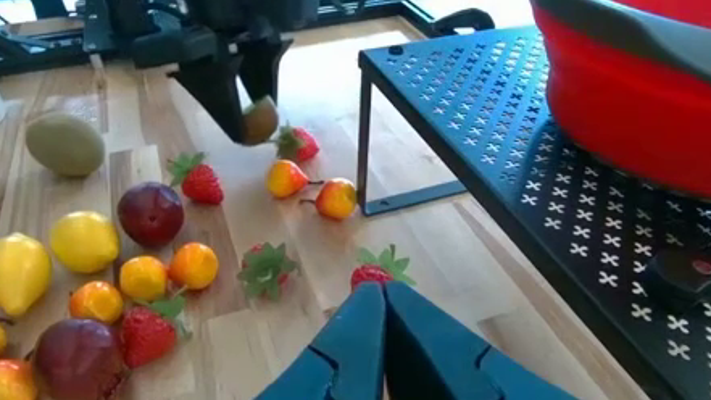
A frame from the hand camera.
Which of the green fruit @ [62, 137] or the yellow lemon @ [83, 234] sits with a smaller gap to the image's lower border? the yellow lemon
If you had to point to where the yellow lemon @ [83, 234] is, would you point left or right of centre? left
Would you need to subtract from the green fruit @ [62, 137]'s x-coordinate to reach the centre's x? no
